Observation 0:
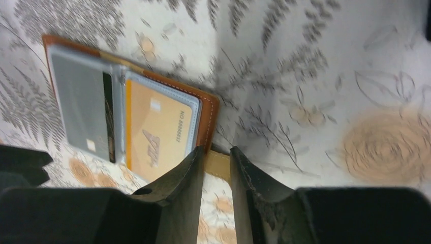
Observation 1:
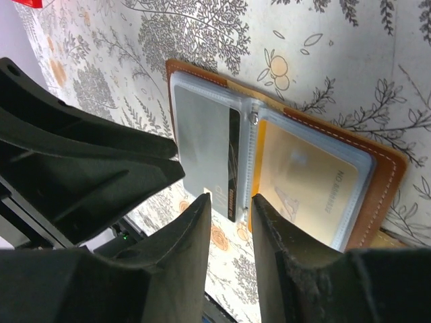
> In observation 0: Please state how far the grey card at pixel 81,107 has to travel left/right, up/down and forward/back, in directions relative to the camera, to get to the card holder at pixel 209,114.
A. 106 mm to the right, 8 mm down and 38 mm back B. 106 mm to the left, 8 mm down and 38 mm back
A.
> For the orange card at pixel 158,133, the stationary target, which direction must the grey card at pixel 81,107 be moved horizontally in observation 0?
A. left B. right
B.
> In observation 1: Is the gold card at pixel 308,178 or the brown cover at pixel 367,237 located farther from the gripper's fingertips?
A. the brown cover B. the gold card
A.
